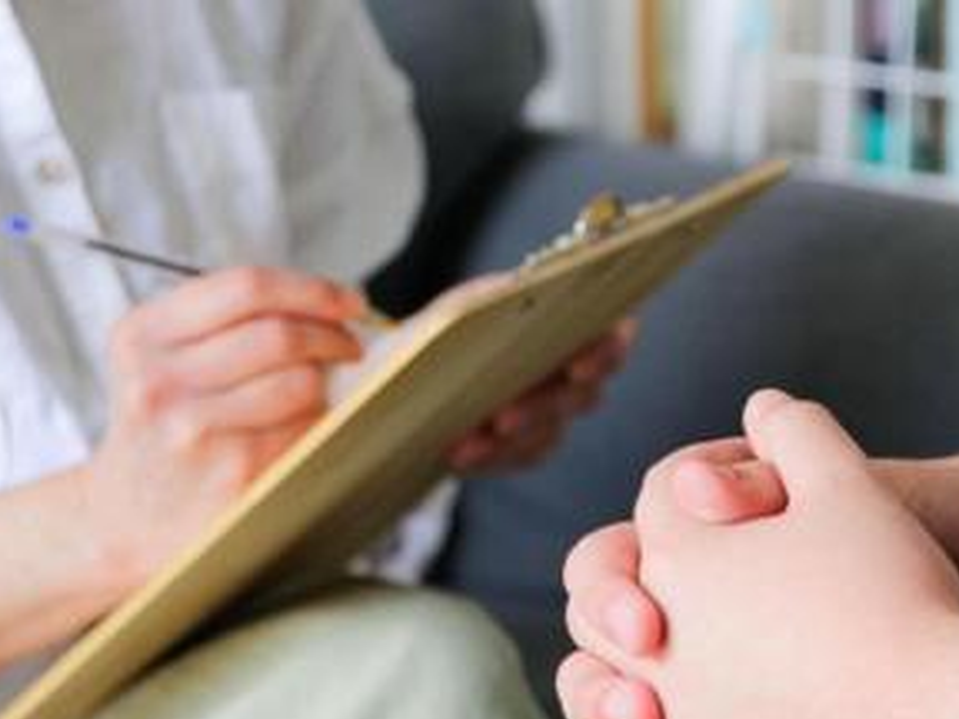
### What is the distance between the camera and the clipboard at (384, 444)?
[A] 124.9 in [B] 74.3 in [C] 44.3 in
[C]

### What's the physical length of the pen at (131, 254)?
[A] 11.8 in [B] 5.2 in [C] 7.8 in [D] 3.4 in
[B]

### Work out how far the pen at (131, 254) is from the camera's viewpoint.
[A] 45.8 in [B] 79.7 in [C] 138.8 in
[A]

